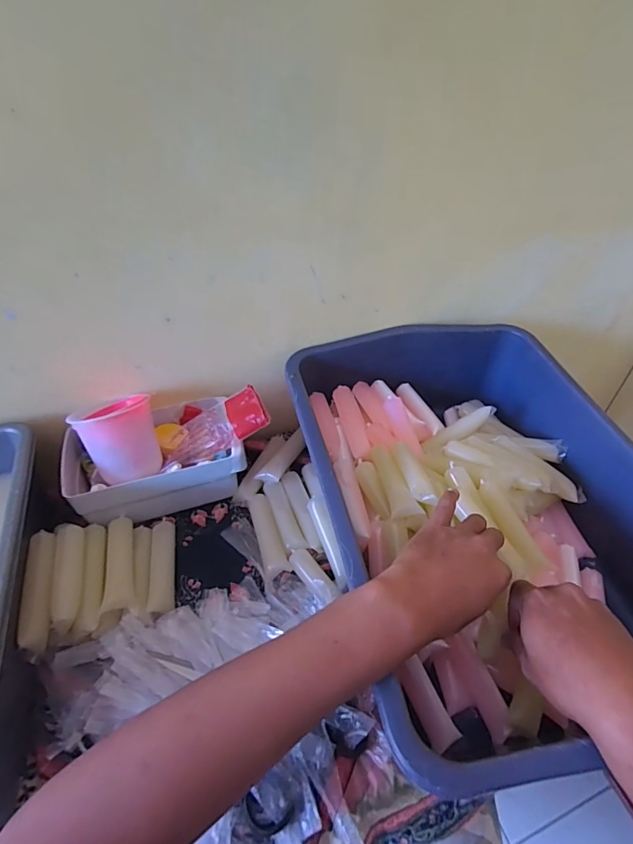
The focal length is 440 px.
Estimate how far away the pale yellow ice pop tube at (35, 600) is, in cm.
43.2
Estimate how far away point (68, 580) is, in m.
0.43
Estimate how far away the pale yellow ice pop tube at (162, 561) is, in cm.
50.4
